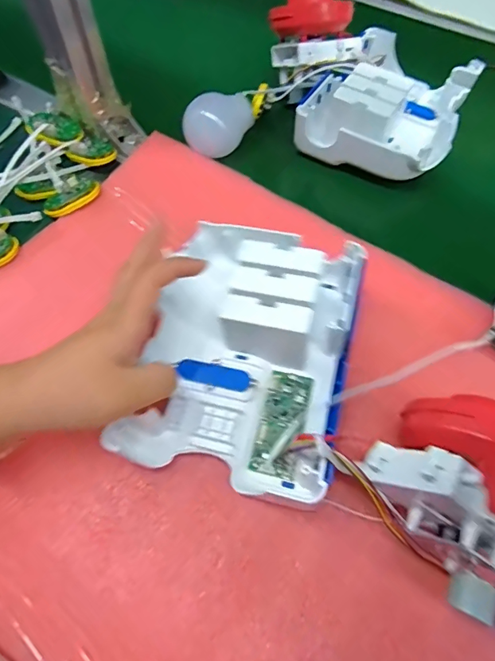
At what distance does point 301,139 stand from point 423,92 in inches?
6.60

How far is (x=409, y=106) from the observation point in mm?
466

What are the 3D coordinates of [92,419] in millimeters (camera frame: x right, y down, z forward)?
(-86, 49, 250)

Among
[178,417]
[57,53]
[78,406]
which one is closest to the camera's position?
[78,406]

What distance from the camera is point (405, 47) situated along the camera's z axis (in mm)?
610

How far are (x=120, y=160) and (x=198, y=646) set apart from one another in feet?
1.349

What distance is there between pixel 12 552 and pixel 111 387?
5.18 inches

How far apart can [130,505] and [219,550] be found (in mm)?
64

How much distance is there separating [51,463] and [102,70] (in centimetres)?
36.2

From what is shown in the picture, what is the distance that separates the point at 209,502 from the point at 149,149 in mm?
341

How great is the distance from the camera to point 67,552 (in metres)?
0.284

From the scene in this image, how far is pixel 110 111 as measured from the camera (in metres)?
0.444

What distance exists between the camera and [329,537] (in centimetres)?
28.8

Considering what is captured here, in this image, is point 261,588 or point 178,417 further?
point 178,417

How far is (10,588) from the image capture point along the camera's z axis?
0.276 metres

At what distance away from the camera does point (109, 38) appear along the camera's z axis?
2.549 feet

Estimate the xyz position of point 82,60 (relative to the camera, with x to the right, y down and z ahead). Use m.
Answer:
(-0.152, -0.249, 0.402)

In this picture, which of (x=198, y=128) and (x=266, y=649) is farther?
(x=198, y=128)

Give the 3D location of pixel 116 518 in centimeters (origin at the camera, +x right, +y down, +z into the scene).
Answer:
(-8.4, 12.0, 29.3)

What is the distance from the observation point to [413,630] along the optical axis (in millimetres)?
272

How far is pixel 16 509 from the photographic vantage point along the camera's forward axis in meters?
0.295

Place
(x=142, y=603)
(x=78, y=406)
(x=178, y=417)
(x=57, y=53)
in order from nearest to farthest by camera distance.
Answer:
(x=78, y=406), (x=142, y=603), (x=178, y=417), (x=57, y=53)

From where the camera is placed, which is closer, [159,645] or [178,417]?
[159,645]
